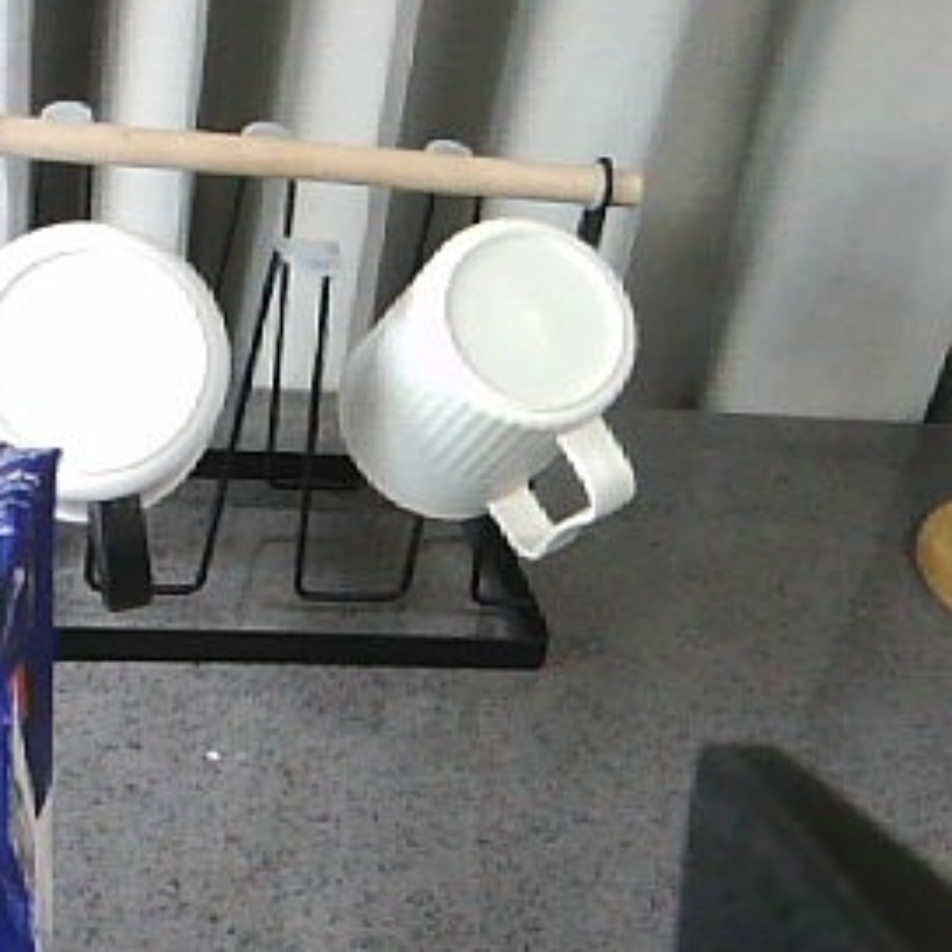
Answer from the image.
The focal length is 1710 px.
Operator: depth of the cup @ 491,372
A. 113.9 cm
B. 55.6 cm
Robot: B
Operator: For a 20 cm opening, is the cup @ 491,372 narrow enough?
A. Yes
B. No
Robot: A
